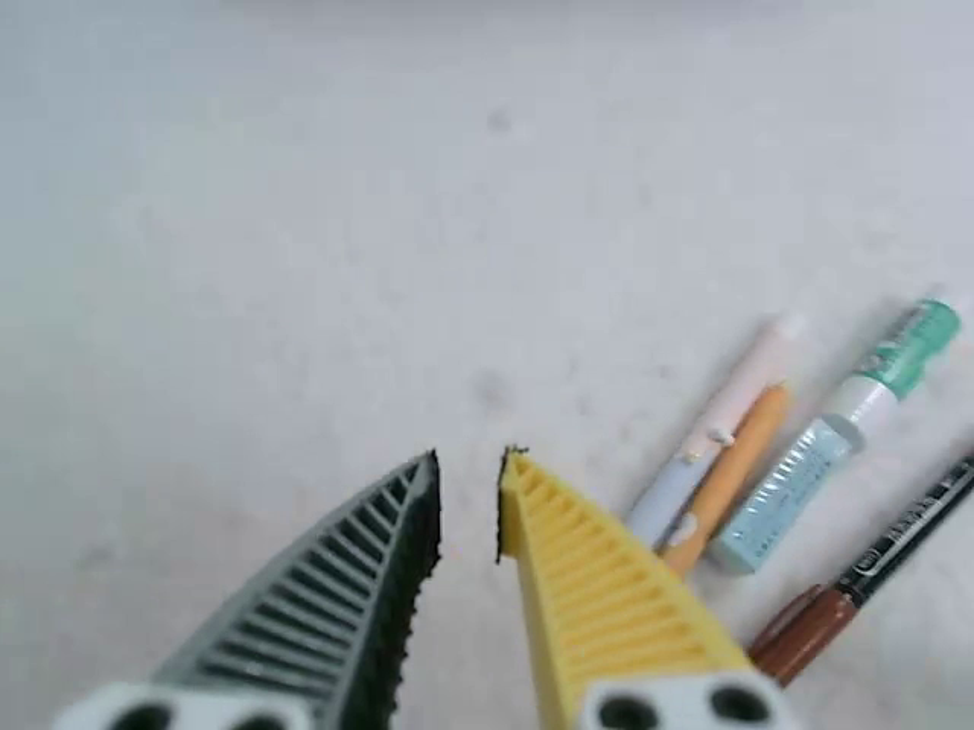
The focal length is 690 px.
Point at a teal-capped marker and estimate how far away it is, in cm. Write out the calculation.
Location: (868, 399)
Opposite edges: (818, 416), (859, 452)
Apparent size = sqrt((859 - 818)^2 + (452 - 416)^2) = 55 px
Physical size: about 1.9 cm
Distance = focal length * physical size / apparent size = 690 * 1.9 / 55 = 23.8 cm
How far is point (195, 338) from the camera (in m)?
0.252
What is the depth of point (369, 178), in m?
0.287
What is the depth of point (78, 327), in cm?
25.2
